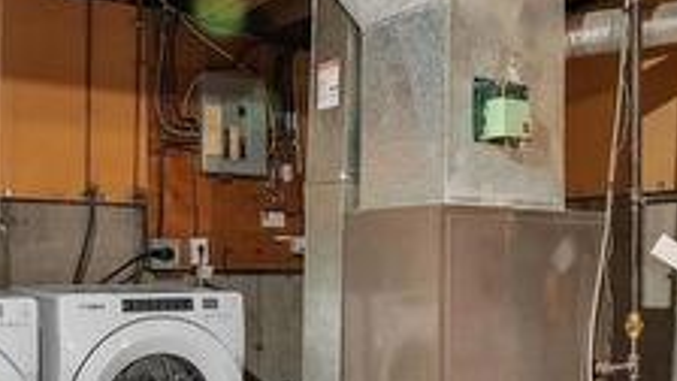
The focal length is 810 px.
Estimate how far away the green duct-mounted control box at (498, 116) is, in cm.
216.2
